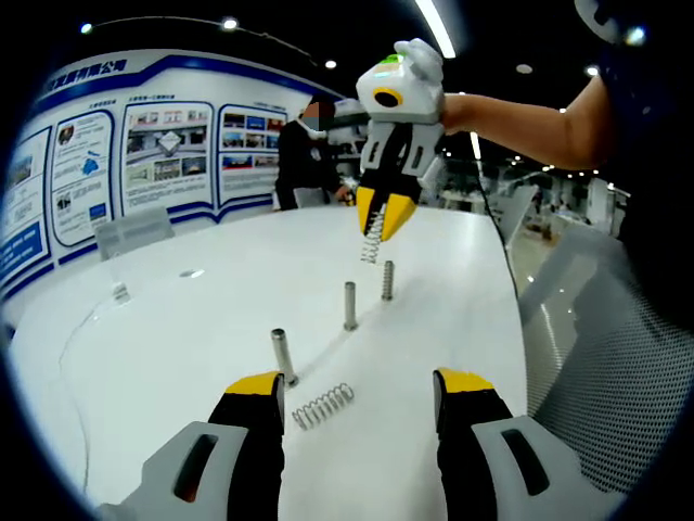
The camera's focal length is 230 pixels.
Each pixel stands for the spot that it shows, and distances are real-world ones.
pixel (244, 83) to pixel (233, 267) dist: 252.7 centimeters.
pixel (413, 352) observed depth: 22.9 centimeters.
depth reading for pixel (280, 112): 224.1 centimeters.
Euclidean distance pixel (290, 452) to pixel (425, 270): 39.5 centimeters.
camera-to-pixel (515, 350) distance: 21.3 centimeters.
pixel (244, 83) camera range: 168.9 centimeters.
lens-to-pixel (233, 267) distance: 45.3 centimeters.
